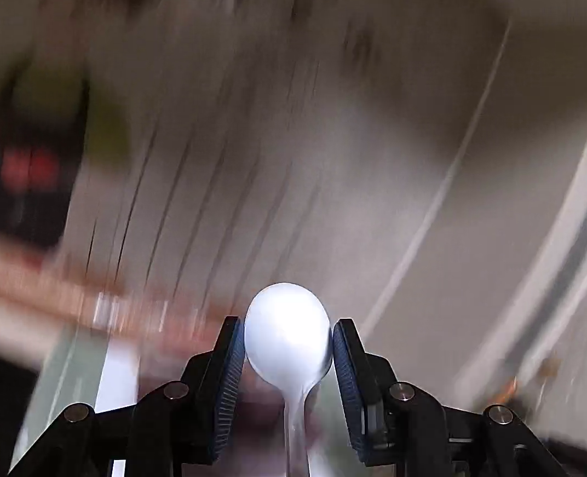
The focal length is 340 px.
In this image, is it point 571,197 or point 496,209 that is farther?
point 496,209

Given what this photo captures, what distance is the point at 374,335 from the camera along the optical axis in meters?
0.52

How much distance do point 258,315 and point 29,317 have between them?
430mm

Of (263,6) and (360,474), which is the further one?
(360,474)

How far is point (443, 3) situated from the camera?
0.34 meters

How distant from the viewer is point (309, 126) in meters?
0.38

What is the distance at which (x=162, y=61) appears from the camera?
0.994 feet

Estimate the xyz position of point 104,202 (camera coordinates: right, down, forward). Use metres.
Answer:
(-0.220, -0.042, 0.348)

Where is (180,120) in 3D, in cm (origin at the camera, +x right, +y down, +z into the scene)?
(-12.2, -12.8, 33.7)

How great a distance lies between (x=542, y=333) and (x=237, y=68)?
0.52 meters

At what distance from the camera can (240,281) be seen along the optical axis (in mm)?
440

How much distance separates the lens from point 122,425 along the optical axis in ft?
0.22

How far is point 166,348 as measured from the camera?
436mm

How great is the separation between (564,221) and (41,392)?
0.63 meters

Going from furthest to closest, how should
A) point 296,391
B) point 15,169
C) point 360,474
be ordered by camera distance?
point 360,474, point 15,169, point 296,391

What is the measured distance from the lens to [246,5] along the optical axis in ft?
0.98

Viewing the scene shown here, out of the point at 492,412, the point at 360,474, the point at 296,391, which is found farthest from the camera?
the point at 360,474

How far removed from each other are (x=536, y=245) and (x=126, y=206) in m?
0.47

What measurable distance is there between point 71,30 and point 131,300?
34.6 cm

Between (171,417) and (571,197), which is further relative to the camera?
(571,197)

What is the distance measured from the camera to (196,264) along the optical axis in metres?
0.41

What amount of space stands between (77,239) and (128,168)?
11.5cm

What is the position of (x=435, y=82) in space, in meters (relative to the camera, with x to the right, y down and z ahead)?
(0.191, -0.209, 0.391)
